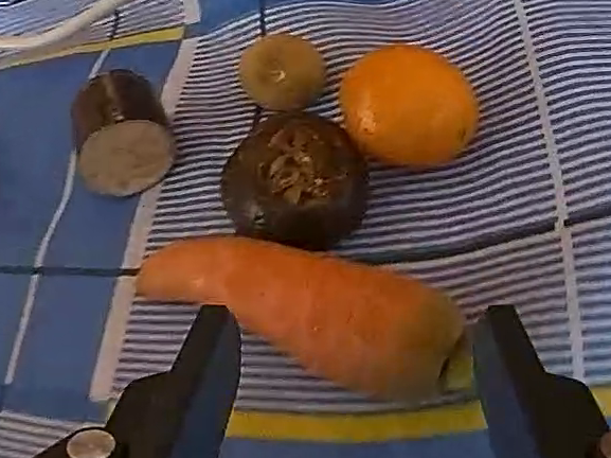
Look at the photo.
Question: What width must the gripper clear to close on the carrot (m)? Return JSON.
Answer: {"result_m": 0.024}

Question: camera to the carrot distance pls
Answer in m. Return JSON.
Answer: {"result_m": 0.134}

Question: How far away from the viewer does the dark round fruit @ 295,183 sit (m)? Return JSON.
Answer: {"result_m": 0.170}

